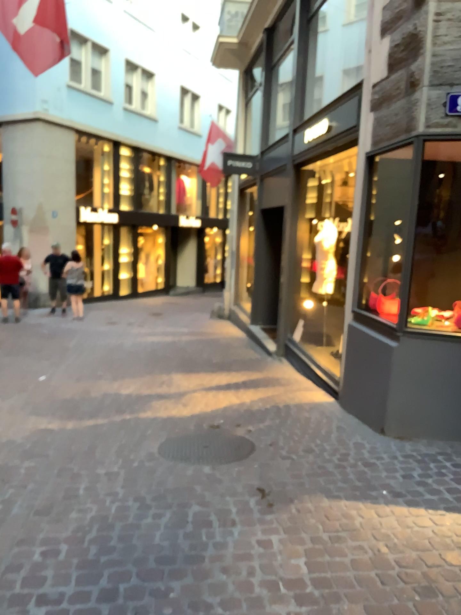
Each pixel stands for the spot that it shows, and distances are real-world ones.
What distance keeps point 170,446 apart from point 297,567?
164 centimetres

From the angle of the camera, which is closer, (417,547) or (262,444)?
(417,547)

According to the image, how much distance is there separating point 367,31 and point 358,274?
2.11 m

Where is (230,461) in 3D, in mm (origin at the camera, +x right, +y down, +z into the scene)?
(6, 1060, 3434)

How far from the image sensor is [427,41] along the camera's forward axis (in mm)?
3641

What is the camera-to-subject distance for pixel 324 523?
260cm

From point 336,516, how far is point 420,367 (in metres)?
1.64

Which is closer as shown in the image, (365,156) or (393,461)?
(393,461)

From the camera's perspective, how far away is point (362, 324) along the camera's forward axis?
4504 millimetres

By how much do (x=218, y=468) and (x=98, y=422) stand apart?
136cm

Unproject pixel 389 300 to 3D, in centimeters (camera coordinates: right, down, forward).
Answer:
(140, 0, 457)

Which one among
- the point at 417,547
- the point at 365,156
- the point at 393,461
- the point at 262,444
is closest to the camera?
the point at 417,547

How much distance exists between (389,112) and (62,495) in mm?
3716

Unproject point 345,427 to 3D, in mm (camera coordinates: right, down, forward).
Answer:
(930, 1015, 4160)

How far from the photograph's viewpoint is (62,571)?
7.10 feet

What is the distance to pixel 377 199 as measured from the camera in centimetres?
480

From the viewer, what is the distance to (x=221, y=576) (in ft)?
7.04

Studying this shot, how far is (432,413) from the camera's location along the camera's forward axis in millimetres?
3873

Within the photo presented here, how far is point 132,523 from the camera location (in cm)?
257

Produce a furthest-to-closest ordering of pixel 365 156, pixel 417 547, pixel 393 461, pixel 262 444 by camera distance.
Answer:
1. pixel 365 156
2. pixel 262 444
3. pixel 393 461
4. pixel 417 547

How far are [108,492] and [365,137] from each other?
353 centimetres

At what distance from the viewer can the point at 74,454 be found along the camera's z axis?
3.53 metres
